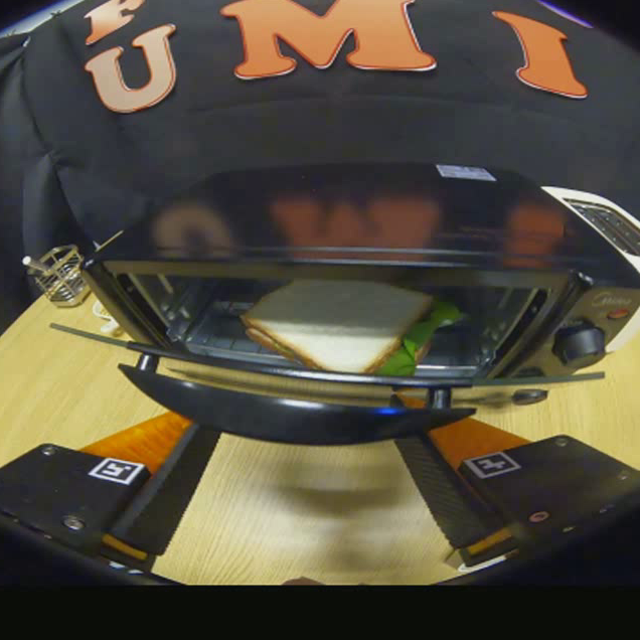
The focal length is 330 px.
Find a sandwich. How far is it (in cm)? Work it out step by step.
Location: (334, 323)
Endpoints: (240, 318), (434, 332)
Size in pixels = √((434 − 240)² + (332 − 318)²) = 195 px
Real size ≈ 15.8 cm
Distance = focal length × real size ÷ size in pixels = 330 × 15.8 ÷ 195 = 26.7 cm
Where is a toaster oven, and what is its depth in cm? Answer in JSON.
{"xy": [374, 258], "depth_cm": 16.4}
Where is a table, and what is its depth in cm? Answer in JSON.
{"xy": [32, 388], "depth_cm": 36.7}
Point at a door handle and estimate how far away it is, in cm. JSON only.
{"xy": [294, 415], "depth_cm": 9.0}
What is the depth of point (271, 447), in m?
0.269
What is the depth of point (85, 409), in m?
0.330
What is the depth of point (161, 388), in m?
0.102
